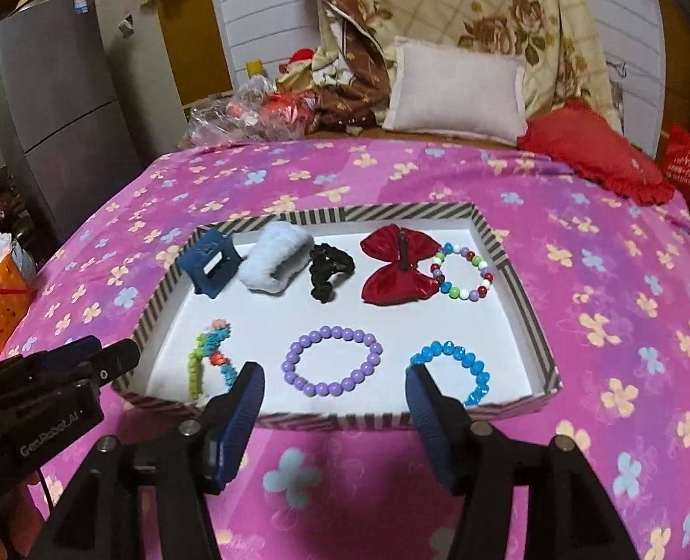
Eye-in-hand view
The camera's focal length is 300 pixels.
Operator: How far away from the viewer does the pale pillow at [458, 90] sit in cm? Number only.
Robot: 65.6
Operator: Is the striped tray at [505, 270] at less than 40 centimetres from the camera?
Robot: yes
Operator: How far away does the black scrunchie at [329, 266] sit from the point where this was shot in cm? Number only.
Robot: 28.5
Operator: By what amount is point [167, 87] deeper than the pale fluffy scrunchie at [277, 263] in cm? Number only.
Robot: 82.6
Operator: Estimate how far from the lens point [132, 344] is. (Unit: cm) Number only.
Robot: 14.3
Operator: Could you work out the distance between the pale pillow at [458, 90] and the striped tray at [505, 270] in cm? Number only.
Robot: 68.6
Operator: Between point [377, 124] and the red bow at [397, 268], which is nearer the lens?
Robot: red bow at [397, 268]
